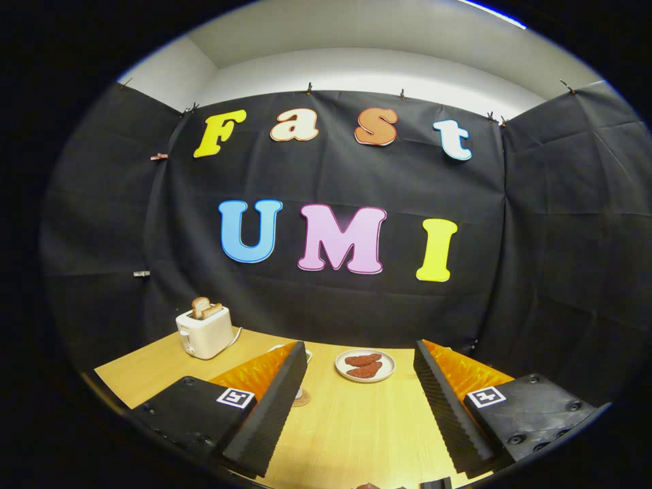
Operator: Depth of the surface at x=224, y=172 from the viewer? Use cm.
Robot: It's 98.1 cm away.
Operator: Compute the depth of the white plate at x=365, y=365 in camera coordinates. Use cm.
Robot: I'd say 61.3 cm.
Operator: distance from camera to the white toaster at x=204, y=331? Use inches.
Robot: Approximately 23.8 in.
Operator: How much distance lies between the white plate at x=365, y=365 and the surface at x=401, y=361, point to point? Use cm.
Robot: 14.8 cm or so.
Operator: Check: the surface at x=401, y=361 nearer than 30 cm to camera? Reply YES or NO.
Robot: NO
